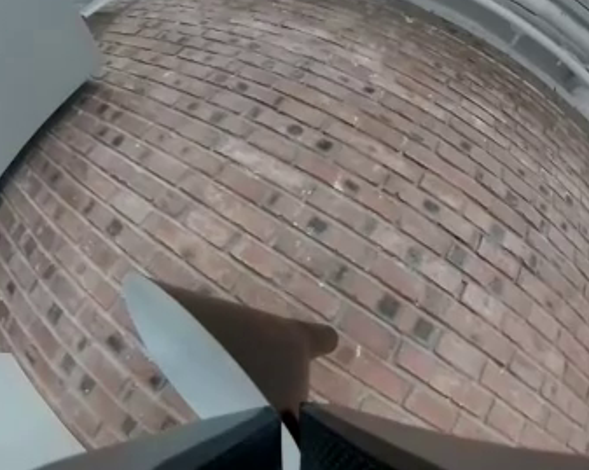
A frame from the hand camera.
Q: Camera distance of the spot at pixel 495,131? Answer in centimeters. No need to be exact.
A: Around 65 centimeters
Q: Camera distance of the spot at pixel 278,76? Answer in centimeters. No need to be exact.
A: Around 67 centimeters
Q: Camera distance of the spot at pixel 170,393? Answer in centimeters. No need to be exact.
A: Around 38 centimeters
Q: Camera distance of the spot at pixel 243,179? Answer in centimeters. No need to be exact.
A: Around 55 centimeters
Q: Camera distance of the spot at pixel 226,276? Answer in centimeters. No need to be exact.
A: Around 47 centimeters
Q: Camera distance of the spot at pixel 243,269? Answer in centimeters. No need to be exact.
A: Around 47 centimeters
